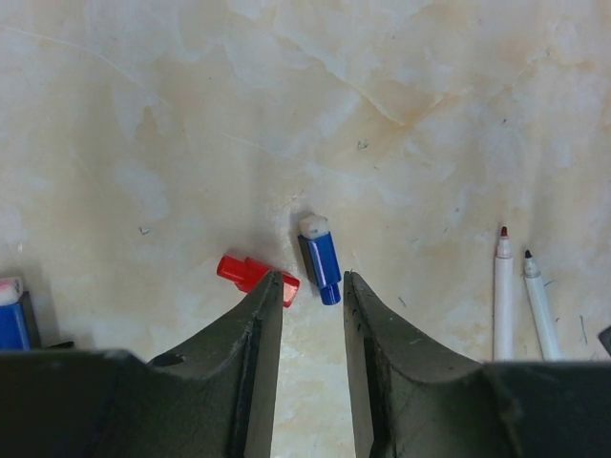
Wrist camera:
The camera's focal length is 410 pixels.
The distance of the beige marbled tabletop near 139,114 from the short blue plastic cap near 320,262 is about 9cm.
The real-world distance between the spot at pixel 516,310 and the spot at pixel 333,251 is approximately 14cm.
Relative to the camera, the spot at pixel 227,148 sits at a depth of 17cm.
